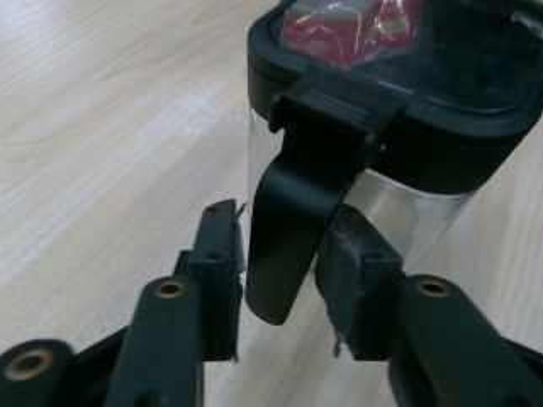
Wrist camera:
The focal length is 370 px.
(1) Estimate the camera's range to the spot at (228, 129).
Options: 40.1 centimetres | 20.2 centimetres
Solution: 20.2 centimetres
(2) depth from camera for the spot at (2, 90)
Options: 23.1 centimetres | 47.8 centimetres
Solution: 23.1 centimetres
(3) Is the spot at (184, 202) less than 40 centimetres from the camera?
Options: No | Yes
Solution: Yes
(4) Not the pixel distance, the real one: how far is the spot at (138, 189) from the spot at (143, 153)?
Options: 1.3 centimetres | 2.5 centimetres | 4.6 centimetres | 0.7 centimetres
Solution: 2.5 centimetres
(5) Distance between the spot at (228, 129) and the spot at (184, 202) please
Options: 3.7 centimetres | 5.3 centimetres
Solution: 5.3 centimetres
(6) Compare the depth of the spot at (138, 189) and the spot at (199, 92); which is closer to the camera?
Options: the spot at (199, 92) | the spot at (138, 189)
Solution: the spot at (138, 189)
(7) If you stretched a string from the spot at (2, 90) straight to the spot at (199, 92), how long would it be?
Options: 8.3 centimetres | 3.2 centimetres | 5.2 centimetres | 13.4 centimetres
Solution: 13.4 centimetres
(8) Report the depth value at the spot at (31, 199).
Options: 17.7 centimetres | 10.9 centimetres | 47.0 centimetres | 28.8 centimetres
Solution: 17.7 centimetres
